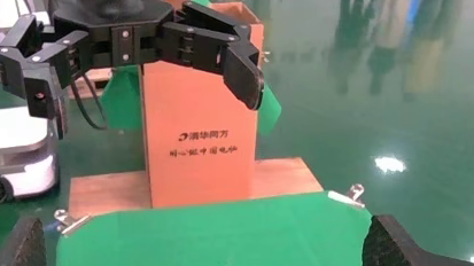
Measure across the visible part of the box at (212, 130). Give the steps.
True size ≈ 38.5 cm
Endpoints: (145, 135), (256, 128)
Size in pixels = sqrt((256 - 145)^2 + (135 - 128)^2) = 111 px
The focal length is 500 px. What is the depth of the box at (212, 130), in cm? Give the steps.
Depth = focal length * true size / size in pixels = 500 * 38.5 / 111 = 173.4 cm
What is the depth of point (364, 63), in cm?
315.2
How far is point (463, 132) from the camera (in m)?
2.393
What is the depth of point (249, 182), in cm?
187.9
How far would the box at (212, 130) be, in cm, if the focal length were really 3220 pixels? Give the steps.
Depth = focal length * true size / size in pixels = 3220 * 38.5 / 111 = 1116.8 cm
